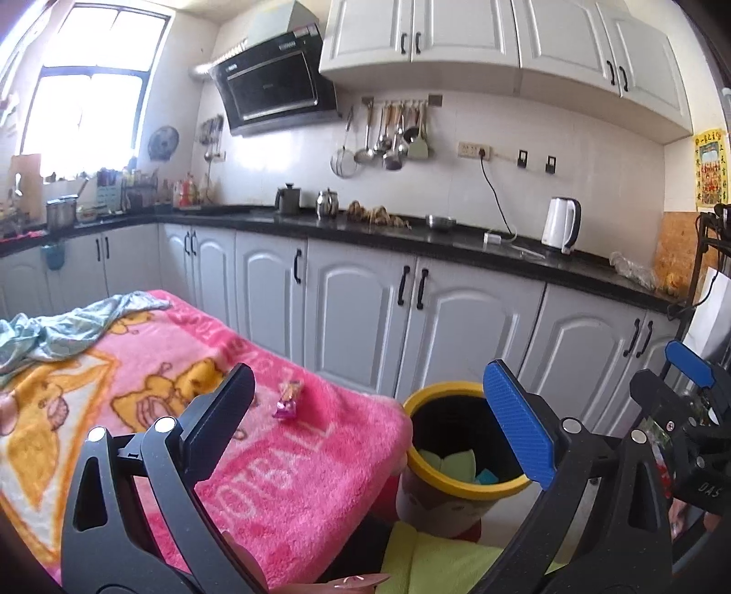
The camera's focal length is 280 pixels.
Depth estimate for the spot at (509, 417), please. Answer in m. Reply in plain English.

The depth is 0.08 meters.

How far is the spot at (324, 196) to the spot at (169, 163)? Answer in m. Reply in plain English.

I get 1.66 meters.

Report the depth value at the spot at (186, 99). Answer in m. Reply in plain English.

It's roughly 1.68 meters from the lens.

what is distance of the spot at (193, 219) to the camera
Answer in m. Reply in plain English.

It's 1.22 meters away.

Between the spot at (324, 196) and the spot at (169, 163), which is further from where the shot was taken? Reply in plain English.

The spot at (169, 163).

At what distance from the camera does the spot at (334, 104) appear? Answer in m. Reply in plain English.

Estimated at 1.26 meters.

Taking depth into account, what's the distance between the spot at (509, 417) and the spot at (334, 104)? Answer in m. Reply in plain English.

Estimated: 1.58 meters.

